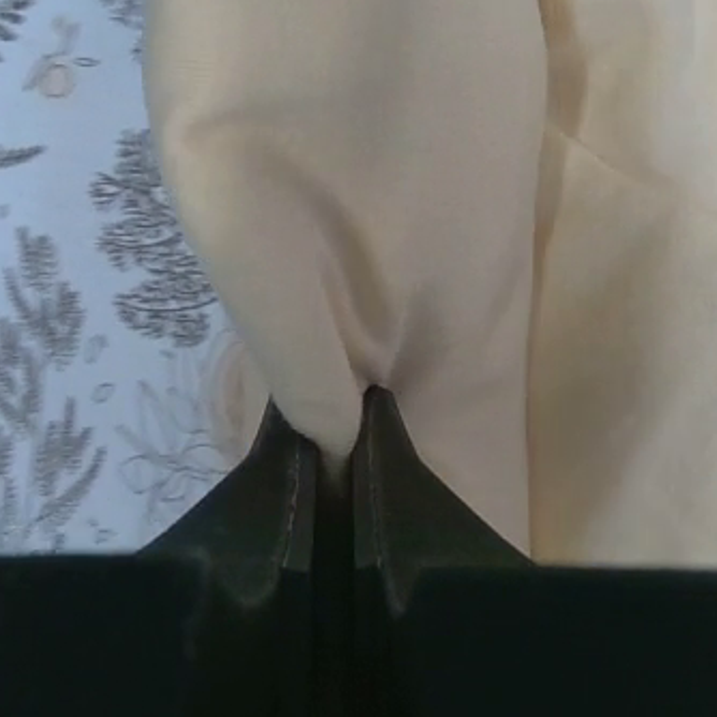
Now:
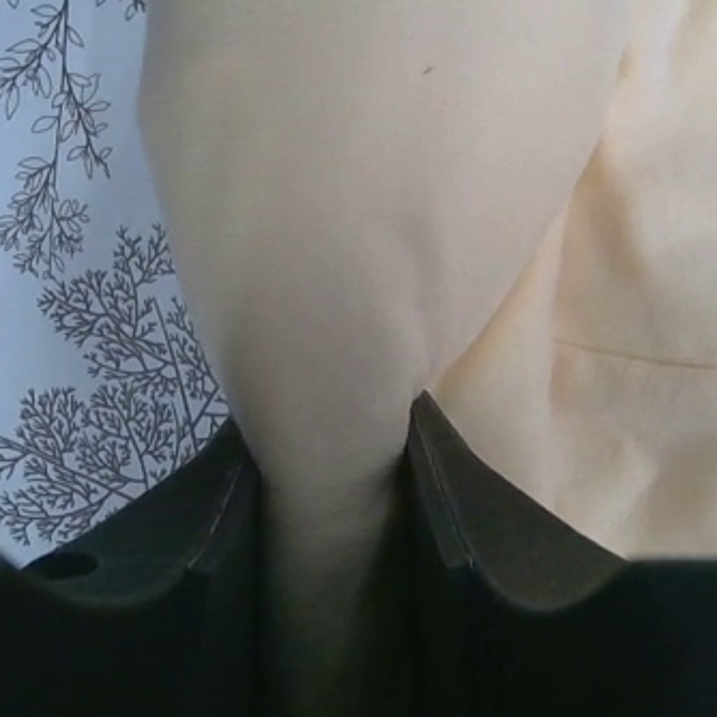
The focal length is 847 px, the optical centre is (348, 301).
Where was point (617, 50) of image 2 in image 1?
out of view
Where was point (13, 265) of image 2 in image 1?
[112, 18]
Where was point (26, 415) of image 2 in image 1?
[123, 153]
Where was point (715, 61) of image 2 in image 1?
out of view
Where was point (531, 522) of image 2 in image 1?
on the gripper
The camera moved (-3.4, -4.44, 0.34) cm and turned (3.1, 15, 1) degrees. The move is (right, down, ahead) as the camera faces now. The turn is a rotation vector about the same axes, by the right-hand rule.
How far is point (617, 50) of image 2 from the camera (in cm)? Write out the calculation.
Same point in image 1: out of view, so can't triangulate
Depth ≈ 15.4 cm
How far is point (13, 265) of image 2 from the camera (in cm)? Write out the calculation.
Same point in image 1: (112, 18)
Lens distortion: small
Without the rotation = (112, 18) rotated by (-3.1, -15, -1) degrees = (-151, 45)
Shift in y = 45 − 265 = -220 px
Pixels from centre = 45 − 301 = -256 px
Depth = (focal length × move down − pixels from centre × move ahead) ÷ shift = (847 × (-4.44) − (-256) × 0.34) ÷ (-220) = (-3760.68 − (-87.04)) ÷ (-220) = -3673.64 ÷ (-220) = 16.7 cm
